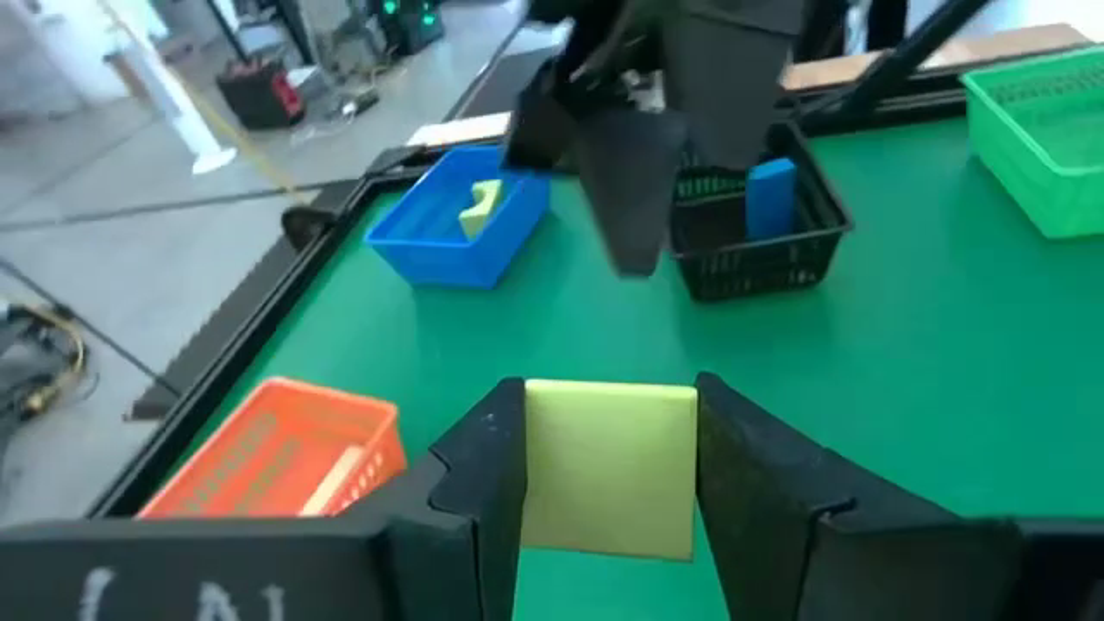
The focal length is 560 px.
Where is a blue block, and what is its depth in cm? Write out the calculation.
Position in the image: (771, 194)
Edges: (746, 199), (796, 199)
Size in pixels = 796 - 746 = 50 px
Actual size ≈ 3.5 cm
Depth = focal length × actual size / size in pixels = 560 × 3.5 / 50 = 39.2 cm
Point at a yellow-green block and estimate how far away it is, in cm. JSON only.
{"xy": [608, 466], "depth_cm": 11.1}
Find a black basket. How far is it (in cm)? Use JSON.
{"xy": [752, 266], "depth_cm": 35.6}
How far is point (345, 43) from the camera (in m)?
4.289
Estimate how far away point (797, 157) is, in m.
0.415
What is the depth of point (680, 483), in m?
0.108
